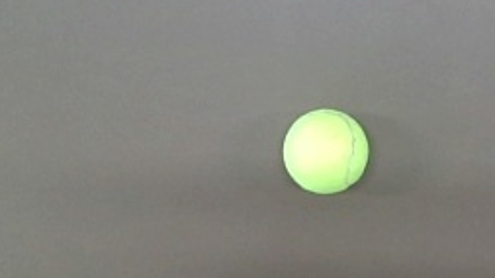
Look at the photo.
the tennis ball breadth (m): 0.066
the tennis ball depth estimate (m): 0.570
